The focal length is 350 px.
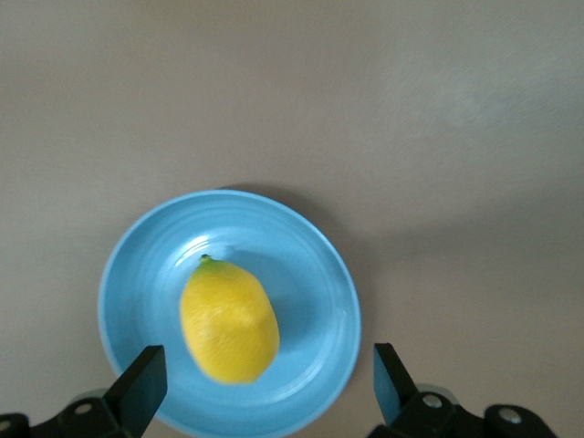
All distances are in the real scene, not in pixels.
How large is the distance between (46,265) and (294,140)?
0.241 metres

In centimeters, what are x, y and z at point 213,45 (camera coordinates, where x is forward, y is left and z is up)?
(25.8, 6.0, 12.9)

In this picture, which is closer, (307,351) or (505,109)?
(505,109)

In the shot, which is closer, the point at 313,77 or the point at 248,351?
the point at 248,351

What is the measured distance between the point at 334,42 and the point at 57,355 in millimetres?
356

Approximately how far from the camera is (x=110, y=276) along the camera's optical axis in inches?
10.67

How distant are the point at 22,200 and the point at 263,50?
0.777 ft

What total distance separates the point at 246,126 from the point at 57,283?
21.6 cm

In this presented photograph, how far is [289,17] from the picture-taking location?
0.250m

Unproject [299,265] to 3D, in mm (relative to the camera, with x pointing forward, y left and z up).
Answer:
(268, -4, -34)

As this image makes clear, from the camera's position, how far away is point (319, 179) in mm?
267

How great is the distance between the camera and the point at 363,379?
0.957ft

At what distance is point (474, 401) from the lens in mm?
284

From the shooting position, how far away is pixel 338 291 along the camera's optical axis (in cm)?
26.4

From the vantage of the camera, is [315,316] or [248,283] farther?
[315,316]

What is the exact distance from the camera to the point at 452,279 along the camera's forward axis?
269 mm

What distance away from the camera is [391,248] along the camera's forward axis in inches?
10.64
